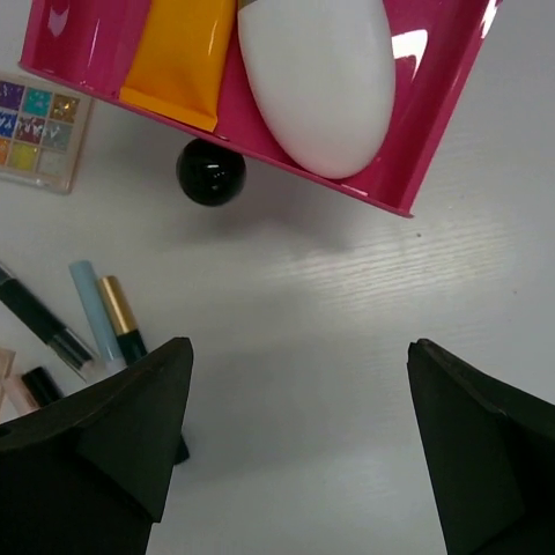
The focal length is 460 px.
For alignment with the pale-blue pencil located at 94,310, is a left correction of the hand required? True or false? True.
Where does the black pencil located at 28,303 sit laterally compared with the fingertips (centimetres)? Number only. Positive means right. -18
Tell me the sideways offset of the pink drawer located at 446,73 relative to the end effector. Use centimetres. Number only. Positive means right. 6
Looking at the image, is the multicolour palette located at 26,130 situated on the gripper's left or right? left
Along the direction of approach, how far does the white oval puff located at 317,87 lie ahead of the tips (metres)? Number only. 0.10
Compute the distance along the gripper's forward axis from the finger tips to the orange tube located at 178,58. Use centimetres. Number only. 12
